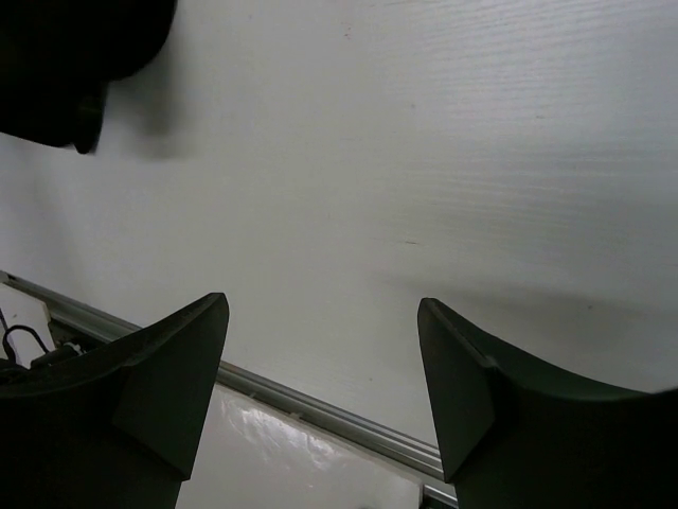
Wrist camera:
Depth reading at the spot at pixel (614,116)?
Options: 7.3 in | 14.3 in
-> 7.3 in
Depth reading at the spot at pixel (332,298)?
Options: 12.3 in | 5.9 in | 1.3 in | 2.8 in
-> 12.3 in
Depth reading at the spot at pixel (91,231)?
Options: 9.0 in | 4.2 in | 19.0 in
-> 19.0 in
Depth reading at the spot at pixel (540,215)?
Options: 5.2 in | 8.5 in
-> 8.5 in
